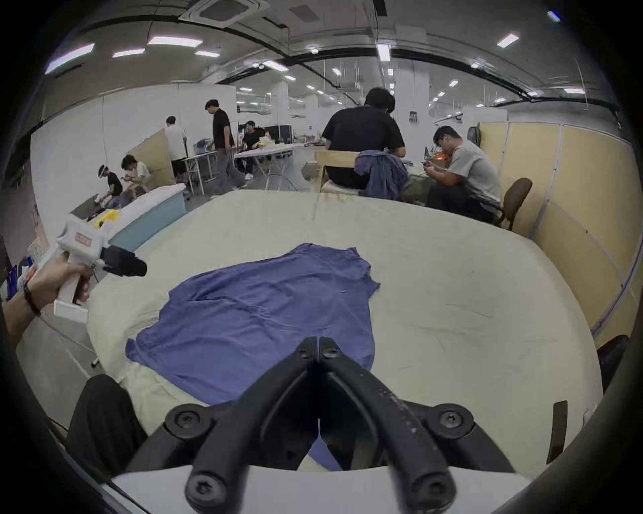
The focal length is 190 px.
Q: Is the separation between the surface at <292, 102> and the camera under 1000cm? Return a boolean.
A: True
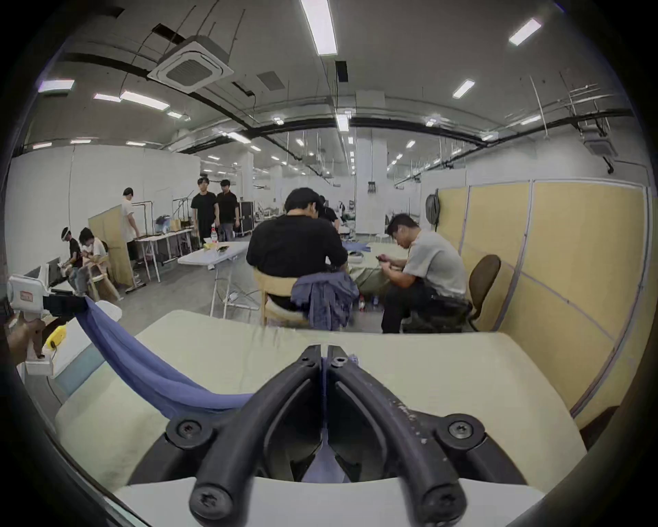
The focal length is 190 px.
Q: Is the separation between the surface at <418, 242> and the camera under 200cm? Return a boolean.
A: True
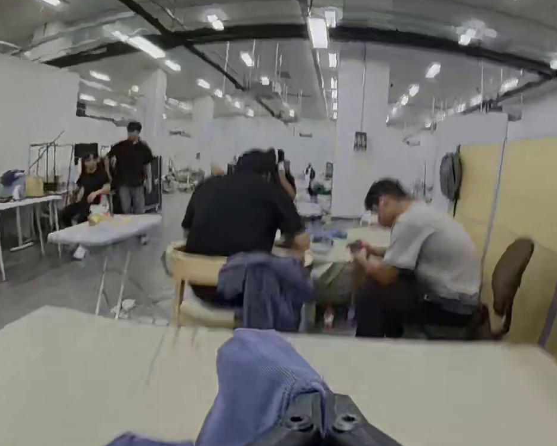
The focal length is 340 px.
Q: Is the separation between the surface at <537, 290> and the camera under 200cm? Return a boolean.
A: True
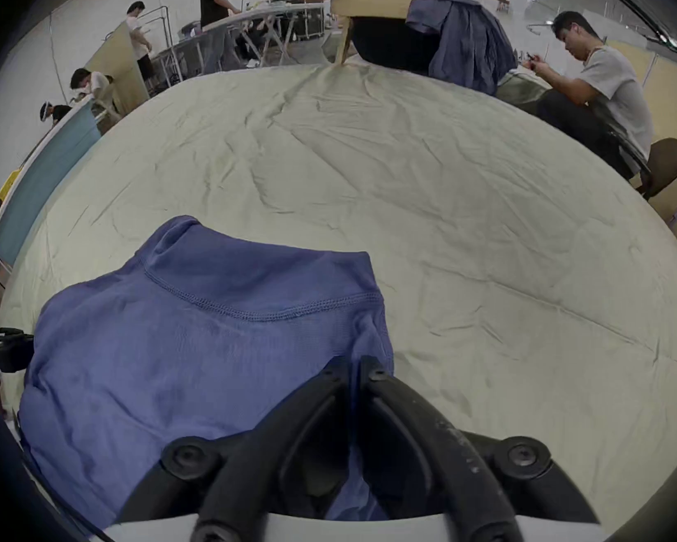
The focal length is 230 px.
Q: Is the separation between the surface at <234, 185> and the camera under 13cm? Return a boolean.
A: False
